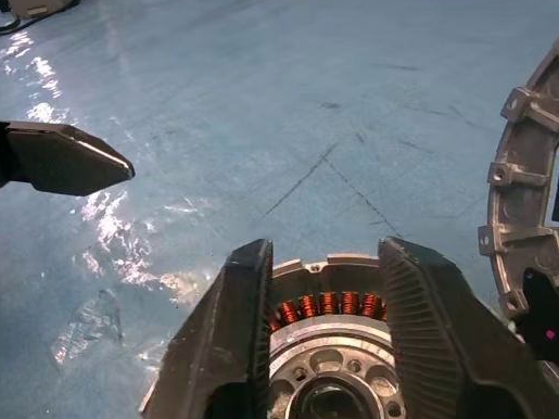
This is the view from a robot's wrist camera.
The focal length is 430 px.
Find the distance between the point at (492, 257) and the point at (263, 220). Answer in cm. 11.3 cm
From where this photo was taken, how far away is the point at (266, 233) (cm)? 20.1 cm
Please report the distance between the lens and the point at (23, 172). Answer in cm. 17.1 cm
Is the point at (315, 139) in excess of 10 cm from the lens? yes
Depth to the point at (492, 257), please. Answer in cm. 11.5 cm
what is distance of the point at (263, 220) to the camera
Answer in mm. 208 mm
